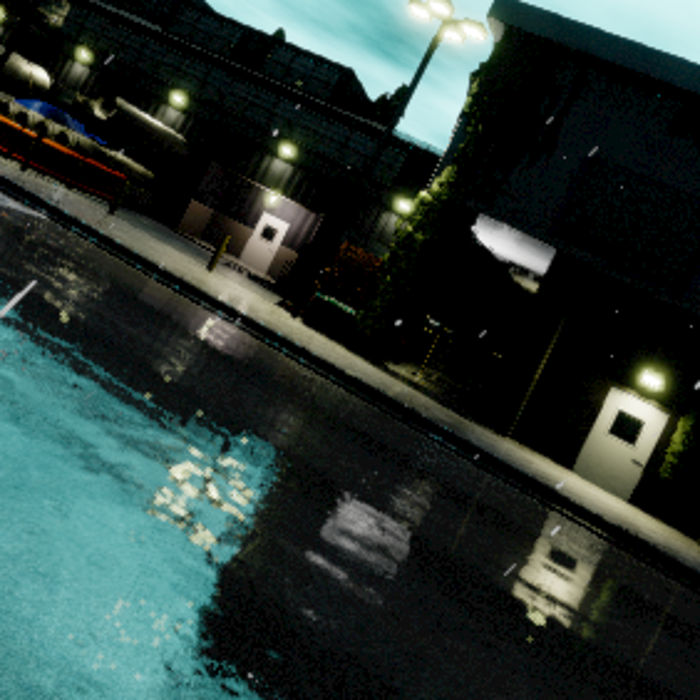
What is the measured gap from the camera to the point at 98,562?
17.9 ft

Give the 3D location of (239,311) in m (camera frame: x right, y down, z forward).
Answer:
(-2.46, -0.98, 18.36)

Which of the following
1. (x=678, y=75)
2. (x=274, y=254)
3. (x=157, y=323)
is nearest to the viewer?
(x=157, y=323)

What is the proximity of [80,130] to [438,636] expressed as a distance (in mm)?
32336

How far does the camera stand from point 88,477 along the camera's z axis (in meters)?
6.58

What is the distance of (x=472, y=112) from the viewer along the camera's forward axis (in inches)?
831

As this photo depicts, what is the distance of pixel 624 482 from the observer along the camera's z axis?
20.0 metres

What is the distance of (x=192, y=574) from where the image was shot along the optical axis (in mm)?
5911

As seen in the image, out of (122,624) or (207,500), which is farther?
(207,500)

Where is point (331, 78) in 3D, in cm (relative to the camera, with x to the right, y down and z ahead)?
(-83, -1308, 3659)

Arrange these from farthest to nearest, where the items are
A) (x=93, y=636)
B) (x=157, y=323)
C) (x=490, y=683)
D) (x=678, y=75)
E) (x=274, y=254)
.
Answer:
(x=274, y=254)
(x=678, y=75)
(x=157, y=323)
(x=490, y=683)
(x=93, y=636)

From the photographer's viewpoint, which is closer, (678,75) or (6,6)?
(678,75)

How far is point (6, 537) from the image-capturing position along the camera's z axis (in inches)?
204

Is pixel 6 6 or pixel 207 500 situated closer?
pixel 207 500

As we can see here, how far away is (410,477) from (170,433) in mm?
4628

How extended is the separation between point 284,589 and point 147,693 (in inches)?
80.0

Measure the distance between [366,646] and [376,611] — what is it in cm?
69

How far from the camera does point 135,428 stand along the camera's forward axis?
27.0ft

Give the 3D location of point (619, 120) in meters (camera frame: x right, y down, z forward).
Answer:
(7.33, -6.24, 20.40)

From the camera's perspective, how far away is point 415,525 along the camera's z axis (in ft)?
32.4

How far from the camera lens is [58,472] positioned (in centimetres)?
640

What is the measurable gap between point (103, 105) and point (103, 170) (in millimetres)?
2965

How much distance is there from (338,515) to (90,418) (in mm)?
2742
